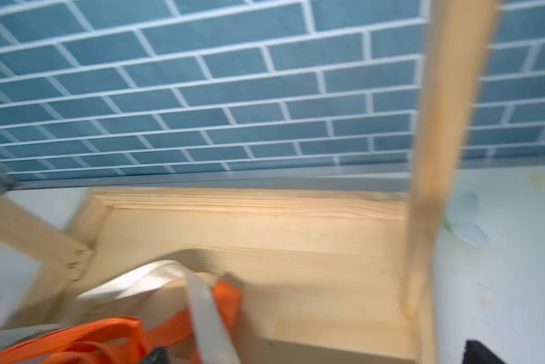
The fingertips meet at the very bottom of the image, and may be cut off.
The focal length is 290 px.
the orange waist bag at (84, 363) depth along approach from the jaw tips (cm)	14
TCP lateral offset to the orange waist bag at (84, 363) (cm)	left: 24
